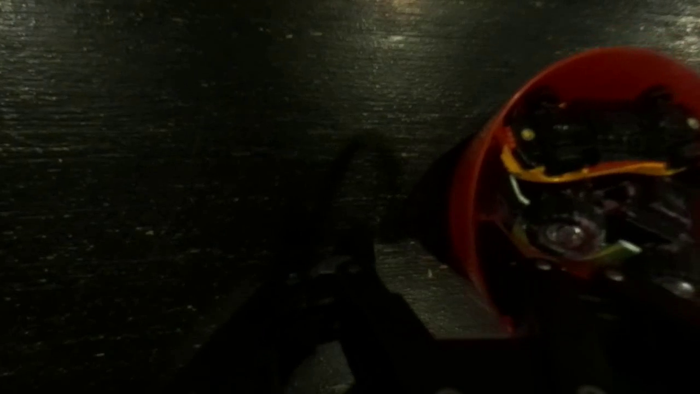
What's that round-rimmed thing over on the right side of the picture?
A red bowl or cup
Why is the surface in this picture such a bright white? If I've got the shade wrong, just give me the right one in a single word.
Black
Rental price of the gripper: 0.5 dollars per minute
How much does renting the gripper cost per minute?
0.5 dollars
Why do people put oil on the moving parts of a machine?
Oil reduces friction, so the parts move smoothly and wear out more slowly.
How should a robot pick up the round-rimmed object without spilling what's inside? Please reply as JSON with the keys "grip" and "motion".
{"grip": "hold the rim gently but firmly", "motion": "lift slowly and keep it upright"}
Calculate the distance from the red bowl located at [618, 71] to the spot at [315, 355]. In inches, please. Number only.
6.9
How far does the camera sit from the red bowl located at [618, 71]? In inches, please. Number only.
6.6
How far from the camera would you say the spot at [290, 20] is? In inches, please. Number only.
6.6
